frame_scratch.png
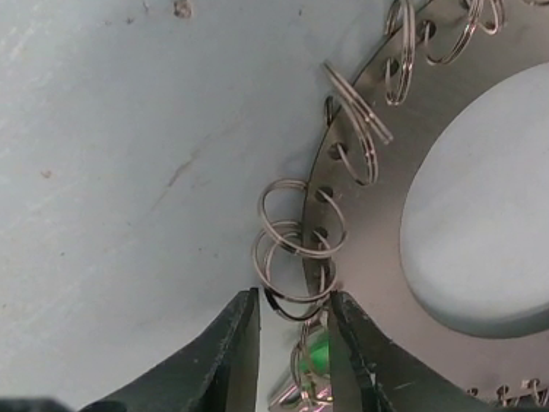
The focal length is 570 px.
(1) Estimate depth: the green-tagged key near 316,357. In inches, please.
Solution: 6.6 inches.
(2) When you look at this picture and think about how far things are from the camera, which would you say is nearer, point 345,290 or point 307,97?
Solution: Point 307,97.
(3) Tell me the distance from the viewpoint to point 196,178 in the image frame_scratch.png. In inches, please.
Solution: 5.5 inches.
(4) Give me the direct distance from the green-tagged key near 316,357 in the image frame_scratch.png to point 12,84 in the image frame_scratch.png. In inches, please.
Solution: 4.2 inches.
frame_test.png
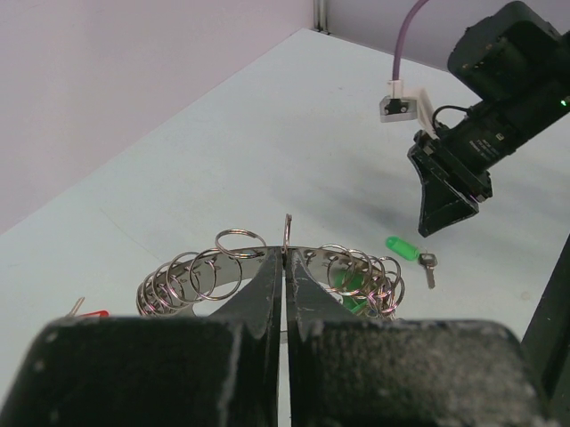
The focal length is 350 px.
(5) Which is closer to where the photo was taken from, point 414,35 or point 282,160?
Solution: Point 282,160.
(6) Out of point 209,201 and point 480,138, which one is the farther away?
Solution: Point 209,201.
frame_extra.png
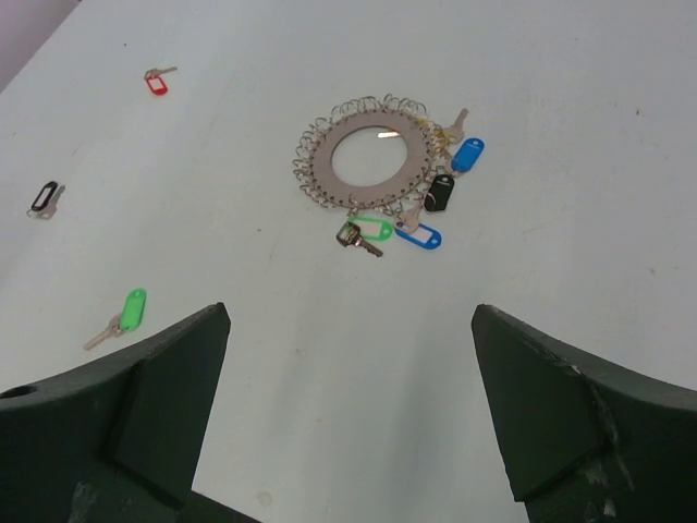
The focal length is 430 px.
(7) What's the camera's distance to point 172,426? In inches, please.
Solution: 4.1 inches.
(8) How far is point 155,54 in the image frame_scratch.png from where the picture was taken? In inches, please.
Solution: 4.9 inches.
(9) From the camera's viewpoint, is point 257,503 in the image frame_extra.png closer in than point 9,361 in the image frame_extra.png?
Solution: Yes.
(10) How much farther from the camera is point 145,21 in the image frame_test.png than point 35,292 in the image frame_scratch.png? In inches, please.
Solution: 17.6 inches.
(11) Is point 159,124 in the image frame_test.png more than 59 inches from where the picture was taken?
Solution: No.
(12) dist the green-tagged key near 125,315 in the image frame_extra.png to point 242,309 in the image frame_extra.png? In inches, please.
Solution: 5.2 inches.
